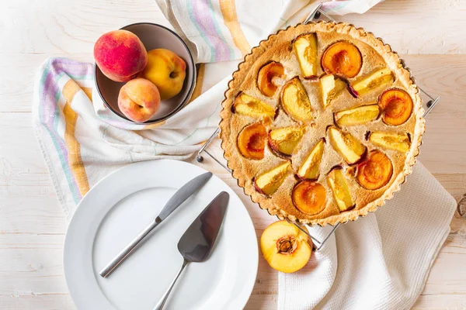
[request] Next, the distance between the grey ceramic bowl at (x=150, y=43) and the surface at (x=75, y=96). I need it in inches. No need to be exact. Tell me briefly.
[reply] The grey ceramic bowl at (x=150, y=43) and the surface at (x=75, y=96) are 5 in apart.
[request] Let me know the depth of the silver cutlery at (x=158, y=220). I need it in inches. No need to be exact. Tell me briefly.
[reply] The silver cutlery at (x=158, y=220) appears at a camera distance of 39 in.
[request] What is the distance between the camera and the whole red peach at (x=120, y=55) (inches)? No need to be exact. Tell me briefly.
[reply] In this image, the depth of the whole red peach at (x=120, y=55) is roughly 37 in.
